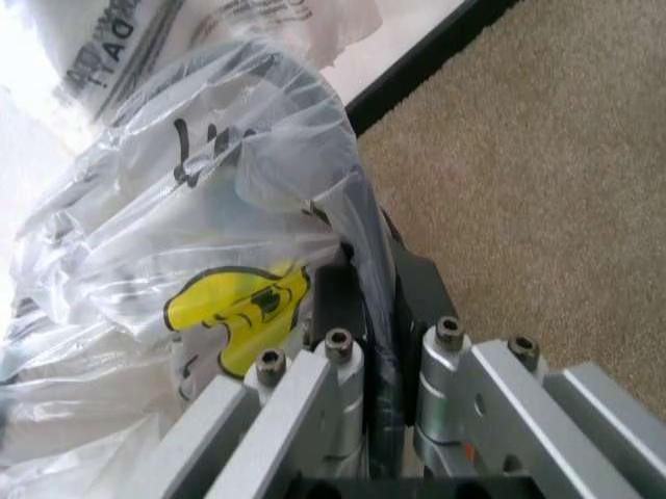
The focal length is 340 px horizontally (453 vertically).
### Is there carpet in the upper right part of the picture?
Yes, a beige carpet fills the upper right.

### Say the depth of the point near (208,239). In millimetres, please.
Its depth is about 131 millimeters.

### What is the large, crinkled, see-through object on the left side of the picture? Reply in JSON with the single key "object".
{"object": "plastic bag"}

### Looking at this photo, would you say the spot at (110,420) is nearer to the camera than the spot at (581,35)? True or false?
True.

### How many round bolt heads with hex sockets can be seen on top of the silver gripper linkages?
There are four bolt heads.

